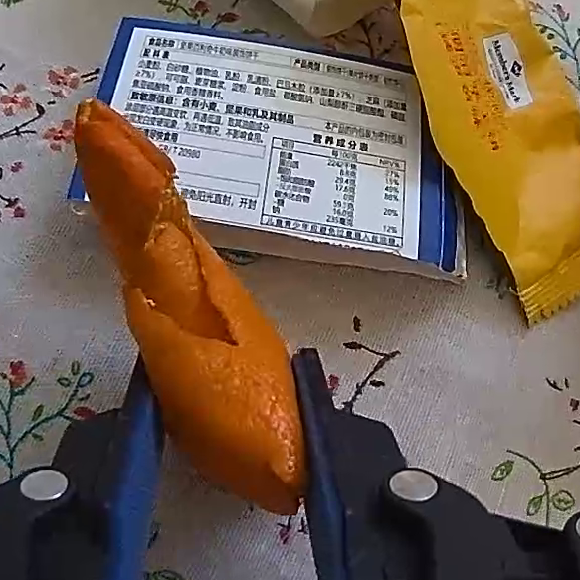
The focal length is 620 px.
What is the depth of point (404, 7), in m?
0.143
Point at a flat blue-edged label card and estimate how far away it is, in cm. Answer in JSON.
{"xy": [291, 150], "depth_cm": 15.1}
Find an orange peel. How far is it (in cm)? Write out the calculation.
Pixel: (202, 319)
Endpoints: (133, 127), (271, 513)
Span in the image = √((271 - 133)² + (513 - 127)²) = 410 px
Real span ≈ 7.3 cm
Distance = focal length × real span / span in the image = 620 × 7.3 / 410 = 11.0 cm
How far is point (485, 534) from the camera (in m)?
0.066
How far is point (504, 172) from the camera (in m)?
0.159
